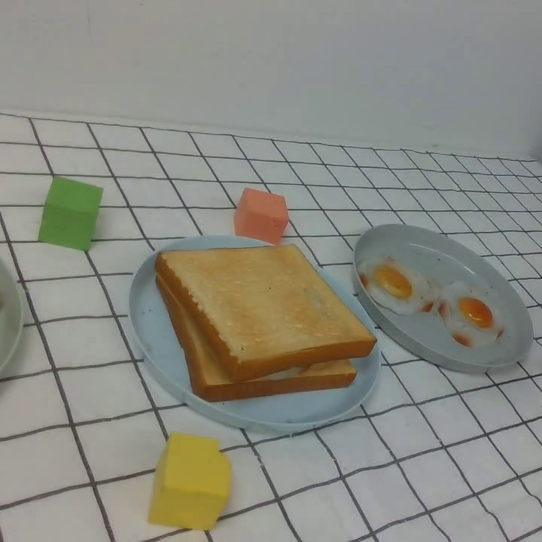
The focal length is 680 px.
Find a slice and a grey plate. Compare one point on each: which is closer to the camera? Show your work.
Slice: at (272, 317), depth ≈ 45.6 cm
Grey plate: at (423, 249), depth ≈ 69.4 cm
Comparison: 45.6 < 69.4
Closer to the camera: slice
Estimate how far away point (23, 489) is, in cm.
34.7
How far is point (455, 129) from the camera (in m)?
0.907
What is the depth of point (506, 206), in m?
0.871
